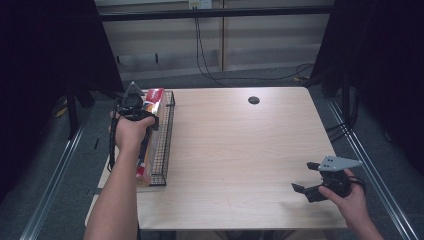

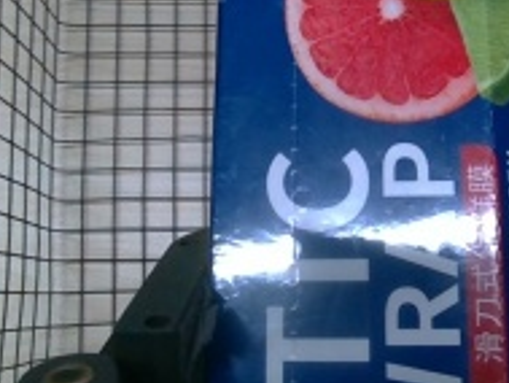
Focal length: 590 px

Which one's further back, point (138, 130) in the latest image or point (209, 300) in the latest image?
point (138, 130) in the latest image
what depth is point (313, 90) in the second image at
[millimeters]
around 88 millimetres
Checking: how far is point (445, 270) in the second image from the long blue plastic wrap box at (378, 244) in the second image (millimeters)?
around 10 millimetres
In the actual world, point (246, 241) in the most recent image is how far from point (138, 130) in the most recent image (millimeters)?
around 190 millimetres
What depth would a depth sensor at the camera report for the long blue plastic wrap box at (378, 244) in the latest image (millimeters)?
around 82 millimetres
